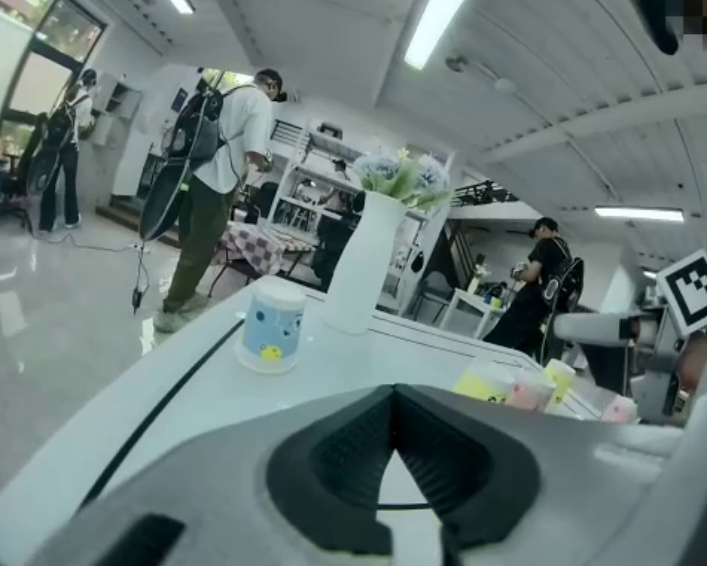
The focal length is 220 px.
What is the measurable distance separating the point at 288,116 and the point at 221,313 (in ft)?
29.587

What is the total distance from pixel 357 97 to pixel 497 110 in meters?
1.968

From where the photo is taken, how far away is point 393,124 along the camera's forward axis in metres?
2.915

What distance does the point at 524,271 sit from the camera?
1256 mm

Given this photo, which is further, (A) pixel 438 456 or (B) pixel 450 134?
(B) pixel 450 134

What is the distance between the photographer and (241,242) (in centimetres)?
163.4

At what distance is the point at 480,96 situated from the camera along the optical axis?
72.03 inches

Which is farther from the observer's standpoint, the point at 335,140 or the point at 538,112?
the point at 335,140

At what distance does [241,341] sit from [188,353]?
0.191ft

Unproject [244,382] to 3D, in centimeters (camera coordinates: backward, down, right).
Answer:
(-20.9, 9.8, -11.0)

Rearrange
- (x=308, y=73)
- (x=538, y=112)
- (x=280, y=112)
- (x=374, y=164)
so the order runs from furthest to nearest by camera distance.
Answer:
(x=280, y=112) > (x=308, y=73) > (x=538, y=112) > (x=374, y=164)

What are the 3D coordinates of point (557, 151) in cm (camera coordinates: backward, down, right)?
(-189.8, -171.2, 254.5)

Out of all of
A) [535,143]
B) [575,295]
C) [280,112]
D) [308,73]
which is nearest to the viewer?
[575,295]

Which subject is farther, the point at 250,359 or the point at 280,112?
the point at 280,112

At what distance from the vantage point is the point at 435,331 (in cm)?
54.8

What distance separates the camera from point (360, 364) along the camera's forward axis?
310 mm

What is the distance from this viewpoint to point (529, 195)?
3.155m

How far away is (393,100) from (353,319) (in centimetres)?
358.9

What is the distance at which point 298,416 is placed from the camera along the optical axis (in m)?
0.087

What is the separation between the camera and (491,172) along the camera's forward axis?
10.038 feet

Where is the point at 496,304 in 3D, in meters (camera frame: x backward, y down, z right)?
(-1.815, 0.210, 1.309)

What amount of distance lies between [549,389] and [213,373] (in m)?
0.383

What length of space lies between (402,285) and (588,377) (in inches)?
171.76
